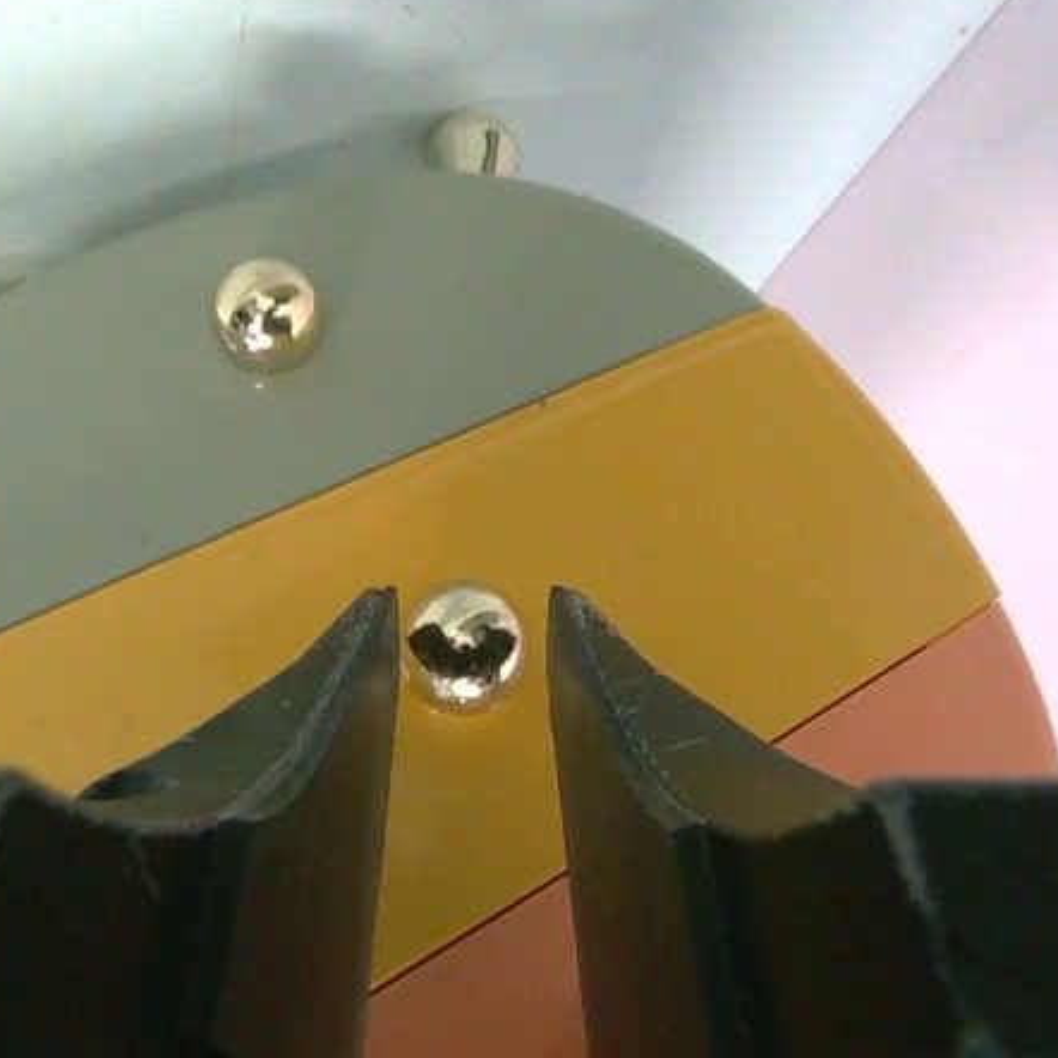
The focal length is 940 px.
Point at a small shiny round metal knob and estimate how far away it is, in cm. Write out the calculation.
Location: (463, 640)
Edge pixels: (464, 585), (464, 712)
Span in pixels = 712 − 585 = 127 px
Real span ≈ 2.0 cm
Distance from the camera = focal length × real span ÷ span in pixels = 940 × 2.0 ÷ 127 = 14.8 cm
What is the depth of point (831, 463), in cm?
18.2
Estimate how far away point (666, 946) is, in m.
0.059
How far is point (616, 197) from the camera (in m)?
0.332
